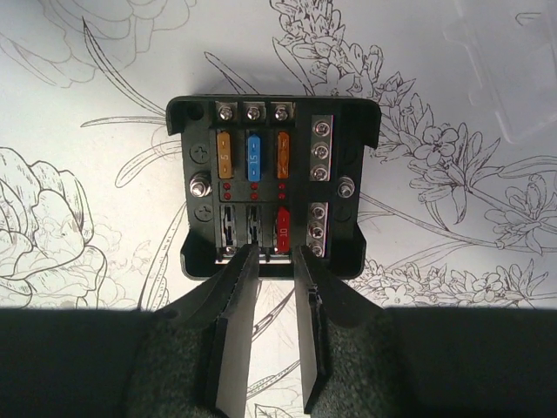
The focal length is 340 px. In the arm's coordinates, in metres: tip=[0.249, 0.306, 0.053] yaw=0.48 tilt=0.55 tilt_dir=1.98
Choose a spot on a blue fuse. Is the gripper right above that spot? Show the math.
Blue fuse: at (254, 141)
Going straight down, the gripper lands at: (268, 234)
Error right in the picture: about -0.006 m
Error up in the picture: about 0.046 m
Picture right, in the arm's axes = (cos(yaw), sin(yaw)) = (cos(0.48), sin(0.48)) = (0.887, 0.462)
Picture up, in the arm's axes = (-sin(yaw), cos(yaw)) = (-0.462, 0.887)
Move = error right * picture right + error up * picture up = -0.006 * (0.887, 0.462) + 0.046 * (-0.462, 0.887) = (-0.027, 0.038) m
New position = tip + move = (0.249, 0.306) + (-0.027, 0.038) = (0.222, 0.344) m
Length of the move = sqrt((-0.027)^2 + 0.038^2) = 0.047 m
Lined up (within 0.02 m)? 0.047 >= 0.02, so no
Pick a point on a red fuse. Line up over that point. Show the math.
Red fuse: at (283, 218)
Going straight down, the gripper lands at: (268, 234)
Error right in the picture: about 0.007 m
Error up in the picture: about 0.010 m
Picture right, in the arm's axes = (cos(yaw), sin(yaw)) = (cos(0.48), sin(0.48)) = (0.887, 0.462)
Picture up, in the arm's axes = (-sin(yaw), cos(yaw)) = (-0.462, 0.887)
Move = error right * picture right + error up * picture up = 0.007 * (0.887, 0.462) + 0.010 * (-0.462, 0.887) = (0.002, 0.012) m
New position = tip + move = (0.249, 0.306) + (0.002, 0.012) = (0.251, 0.318) m
Length of the move = sqrt(0.002^2 + 0.012^2) = 0.012 m
Lined up already (within 0.02 m)? 0.012 < 0.02, so yes
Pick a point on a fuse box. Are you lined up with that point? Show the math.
Fuse box: at (273, 163)
Going straight down, the gripper lands at: (268, 234)
Error right in the picture: about 0.003 m
Error up in the picture: about 0.036 m
Picture right, in the arm's axes = (cos(yaw), sin(yaw)) = (cos(0.48), sin(0.48)) = (0.887, 0.462)
Picture up, in the arm's axes = (-sin(yaw), cos(yaw)) = (-0.462, 0.887)
Move = error right * picture right + error up * picture up = 0.003 * (0.887, 0.462) + 0.036 * (-0.462, 0.887) = (-0.014, 0.033) m
New position = tip + move = (0.249, 0.306) + (-0.014, 0.033) = (0.235, 0.339) m
Length of the move = sqrt((-0.014)^2 + 0.033^2) = 0.036 m
Lined up (within 0.02 m)? 0.036 >= 0.02, so no
